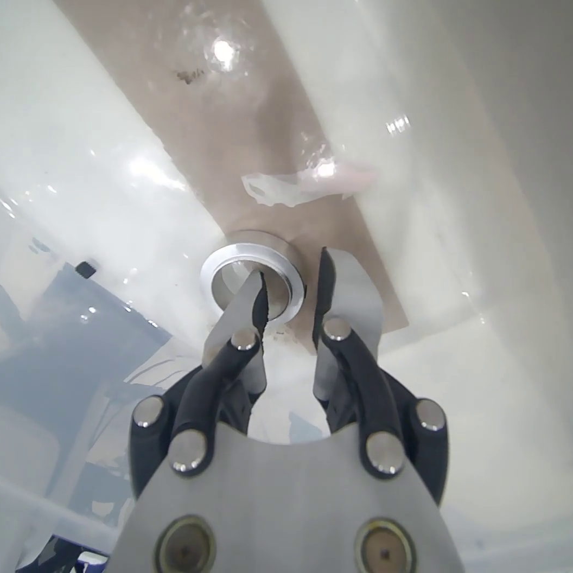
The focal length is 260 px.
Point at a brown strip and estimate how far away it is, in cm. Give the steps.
Position in the image: (249, 118)
Opposite edges: (194, 189), (310, 105)
Apparent size = √((310 - 194)² + (189 - 105)²) = 143 px
Physical size ≈ 5.6 cm
Distance = focal length · physical size / apparent size = 260 · 5.6 / 143 = 10.2 cm
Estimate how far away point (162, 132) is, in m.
0.097
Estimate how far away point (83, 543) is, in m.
0.350
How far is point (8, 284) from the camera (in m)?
0.131
